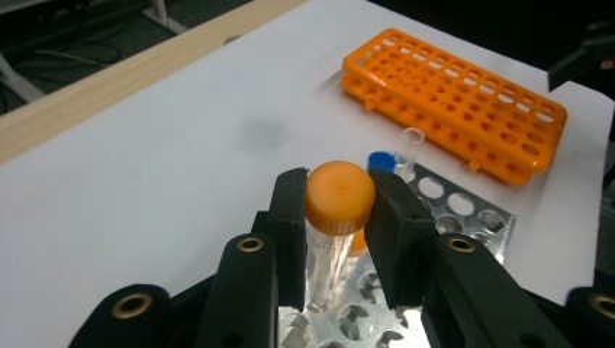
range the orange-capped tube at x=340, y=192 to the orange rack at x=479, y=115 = 30 centimeters
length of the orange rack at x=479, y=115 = 24 centimeters
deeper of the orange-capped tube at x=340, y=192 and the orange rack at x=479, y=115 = the orange rack
